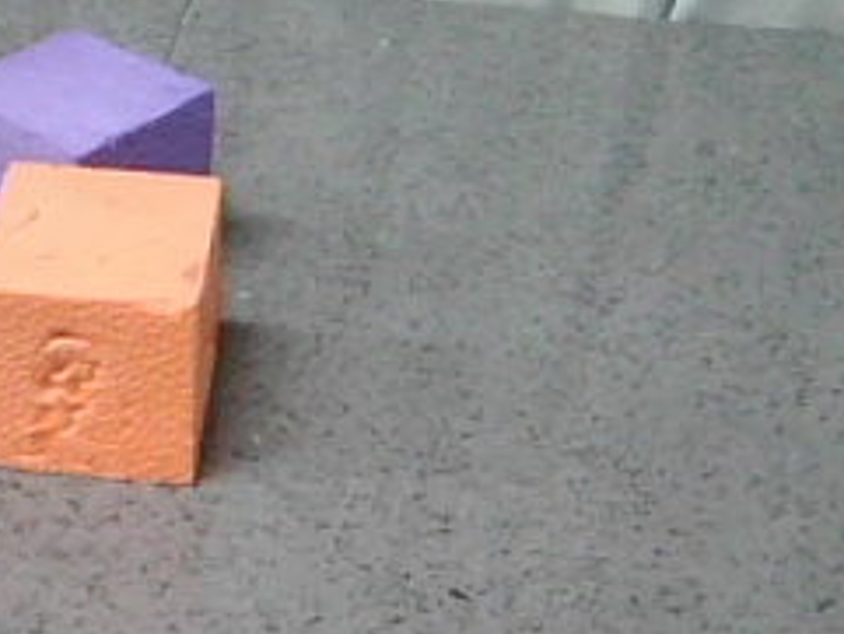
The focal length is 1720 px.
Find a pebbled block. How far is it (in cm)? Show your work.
Position in the image: (92, 285)
Opposite edges: (80, 471), (104, 168)
Size in pixels = √((104 - 80)² + (471 - 168)²) = 304 px
True size ≈ 8.3 cm
Depth = focal length × true size / size in pixels = 1720 × 8.3 / 304 = 47.0 cm
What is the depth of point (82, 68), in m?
0.518
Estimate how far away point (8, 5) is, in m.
0.688
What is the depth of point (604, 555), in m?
0.452
